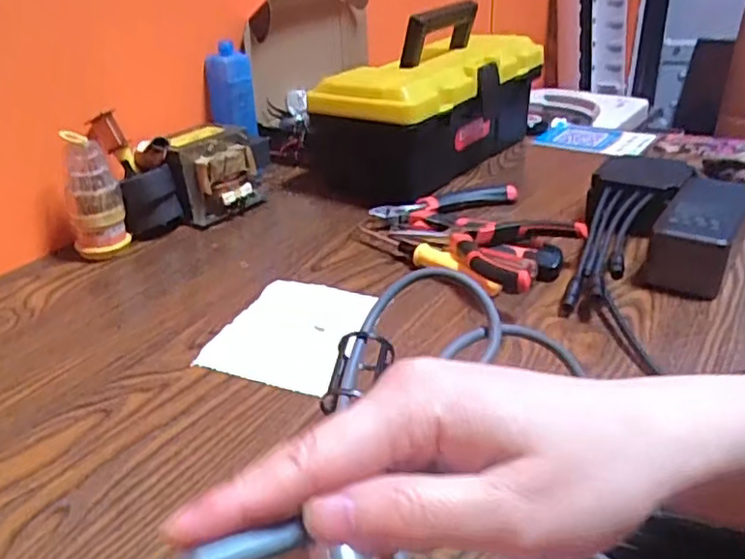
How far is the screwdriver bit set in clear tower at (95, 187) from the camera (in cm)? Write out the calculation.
Edge pixels: (79, 133), (100, 259)
Actual size ≈ 12.2 cm
Size in pixels = √((100 − 79)² + (259 − 133)²) = 128 px
Focal length ≈ 650 px
Depth = focal length × actual size / size in pixels = 650 × 12.2 / 128 = 62.0 cm
